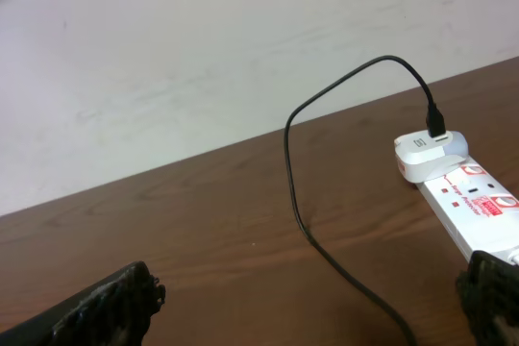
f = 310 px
Q: If this photo were printed on thin paper, held up to a light and viewed from the back, on which side would the white adapter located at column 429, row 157 be: left or right?
[A] right
[B] left
A: B
Q: If the camera panned left, would the narrow white power-strip socket's distance from the centre of the view grow?
[A] yes
[B] no
A: A
